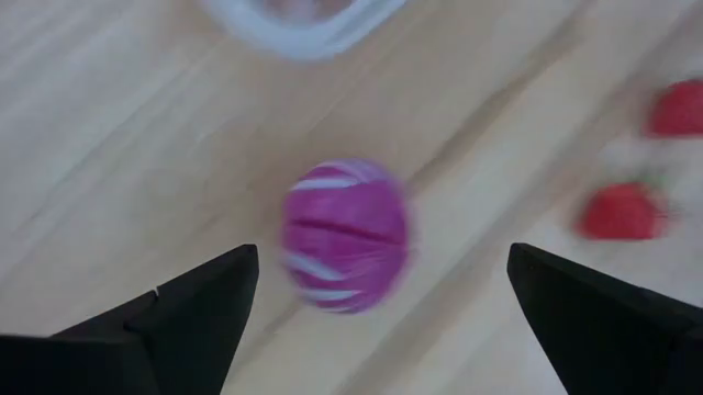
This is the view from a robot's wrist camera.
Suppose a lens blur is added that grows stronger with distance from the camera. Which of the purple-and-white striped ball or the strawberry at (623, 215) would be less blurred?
the purple-and-white striped ball
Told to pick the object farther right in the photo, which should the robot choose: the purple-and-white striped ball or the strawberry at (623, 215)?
the strawberry
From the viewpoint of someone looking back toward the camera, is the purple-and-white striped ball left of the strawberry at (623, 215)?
no
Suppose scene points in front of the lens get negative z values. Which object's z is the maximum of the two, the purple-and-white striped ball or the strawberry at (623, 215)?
the purple-and-white striped ball
